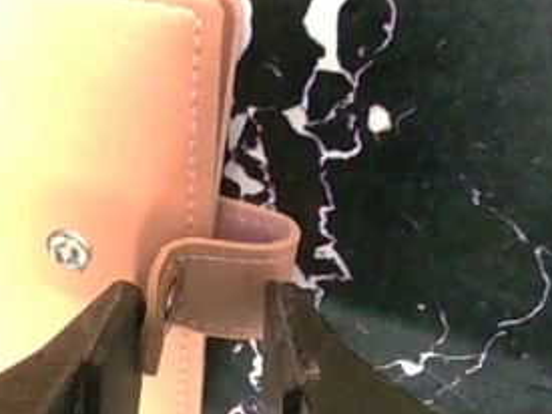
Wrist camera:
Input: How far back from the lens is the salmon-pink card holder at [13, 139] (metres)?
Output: The camera is 0.146 metres from the salmon-pink card holder at [13, 139].
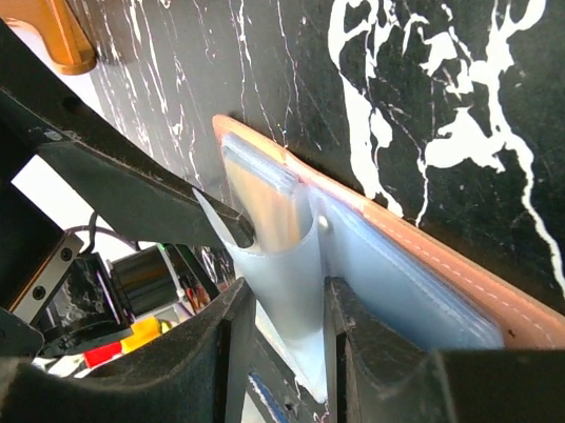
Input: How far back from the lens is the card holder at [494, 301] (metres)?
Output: The camera is 0.086 metres from the card holder at [494, 301].
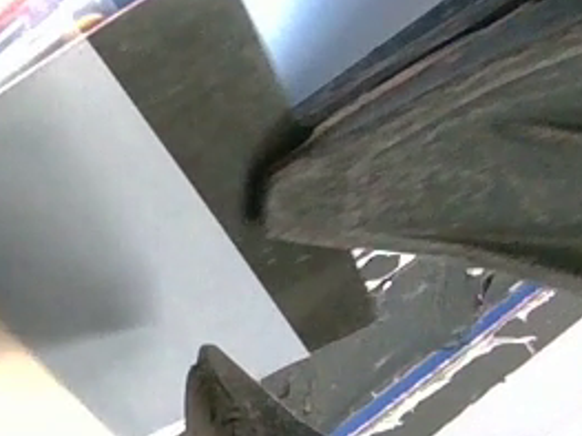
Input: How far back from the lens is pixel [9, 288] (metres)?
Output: The camera is 0.141 metres from pixel [9, 288].
